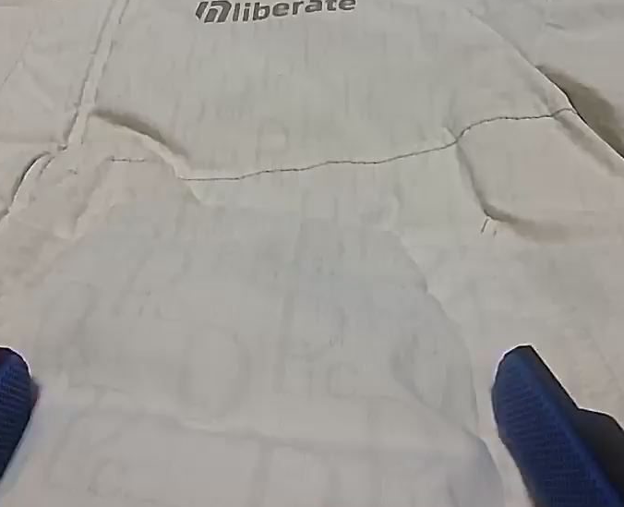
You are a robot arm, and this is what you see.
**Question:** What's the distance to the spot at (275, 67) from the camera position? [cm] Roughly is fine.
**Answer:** Around 25 centimeters.

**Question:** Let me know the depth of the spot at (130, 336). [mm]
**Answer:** 121 millimeters from the camera.

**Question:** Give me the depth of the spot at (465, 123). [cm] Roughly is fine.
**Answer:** I'd say 22 centimeters.

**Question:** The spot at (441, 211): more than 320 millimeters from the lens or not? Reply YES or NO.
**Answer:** NO

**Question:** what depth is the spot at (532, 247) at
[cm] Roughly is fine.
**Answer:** 19 centimeters, roughly.

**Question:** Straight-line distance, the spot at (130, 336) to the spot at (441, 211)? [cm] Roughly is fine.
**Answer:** I'd say 13 centimeters.

